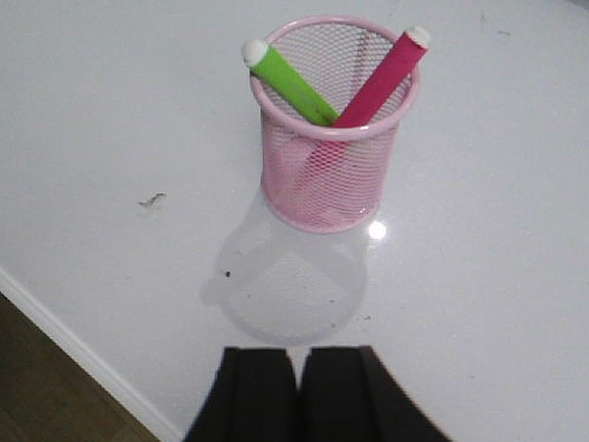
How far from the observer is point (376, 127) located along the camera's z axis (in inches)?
11.55

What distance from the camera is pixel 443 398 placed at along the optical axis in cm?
32.2

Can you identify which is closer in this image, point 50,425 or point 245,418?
point 245,418

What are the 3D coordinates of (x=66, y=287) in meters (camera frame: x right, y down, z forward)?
(-0.137, 0.040, 0.351)

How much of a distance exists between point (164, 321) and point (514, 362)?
0.660 feet

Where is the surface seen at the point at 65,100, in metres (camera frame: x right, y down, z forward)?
(-0.167, -0.087, 0.432)

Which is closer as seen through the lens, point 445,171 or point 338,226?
point 338,226

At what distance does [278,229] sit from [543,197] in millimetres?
178

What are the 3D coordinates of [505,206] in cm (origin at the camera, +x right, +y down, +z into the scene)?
(14.0, -1.0, 39.2)

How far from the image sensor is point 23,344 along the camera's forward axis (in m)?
1.112

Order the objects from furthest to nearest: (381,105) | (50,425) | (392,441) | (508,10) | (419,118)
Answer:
(50,425), (508,10), (419,118), (381,105), (392,441)

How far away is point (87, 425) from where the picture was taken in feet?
3.397

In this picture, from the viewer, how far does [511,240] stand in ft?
1.239

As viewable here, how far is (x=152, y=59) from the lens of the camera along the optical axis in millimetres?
458

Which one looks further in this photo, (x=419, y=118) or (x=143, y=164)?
(x=419, y=118)

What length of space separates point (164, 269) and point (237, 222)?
55 mm

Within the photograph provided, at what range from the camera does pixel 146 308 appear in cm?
34.5

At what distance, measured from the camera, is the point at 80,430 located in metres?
1.030

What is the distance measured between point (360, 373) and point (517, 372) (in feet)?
0.847

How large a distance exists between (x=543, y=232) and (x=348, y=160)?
152mm

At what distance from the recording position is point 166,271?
35.9cm

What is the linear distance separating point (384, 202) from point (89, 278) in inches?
7.60

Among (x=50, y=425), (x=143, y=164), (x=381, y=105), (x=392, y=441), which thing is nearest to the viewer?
(x=392, y=441)
